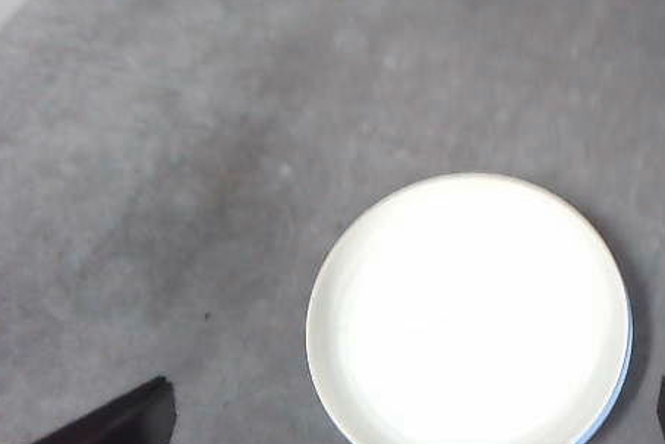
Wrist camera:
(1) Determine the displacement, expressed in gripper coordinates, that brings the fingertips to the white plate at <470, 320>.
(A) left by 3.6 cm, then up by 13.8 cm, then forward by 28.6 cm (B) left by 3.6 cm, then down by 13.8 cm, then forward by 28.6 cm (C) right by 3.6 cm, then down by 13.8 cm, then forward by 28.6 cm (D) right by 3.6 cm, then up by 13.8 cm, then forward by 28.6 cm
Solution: (C)
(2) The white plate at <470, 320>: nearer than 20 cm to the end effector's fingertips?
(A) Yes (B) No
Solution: (B)
